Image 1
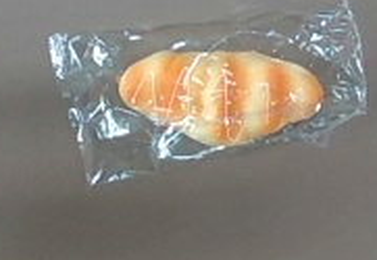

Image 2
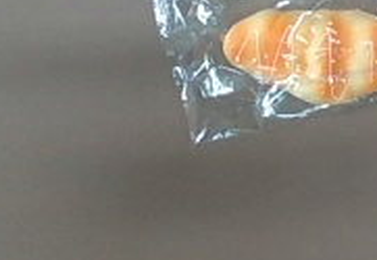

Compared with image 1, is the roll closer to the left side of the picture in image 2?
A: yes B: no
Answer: B: no
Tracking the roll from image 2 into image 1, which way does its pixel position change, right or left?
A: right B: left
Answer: B: left
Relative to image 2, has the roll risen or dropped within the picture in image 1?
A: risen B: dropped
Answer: B: dropped
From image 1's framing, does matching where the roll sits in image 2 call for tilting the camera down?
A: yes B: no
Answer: A: yes
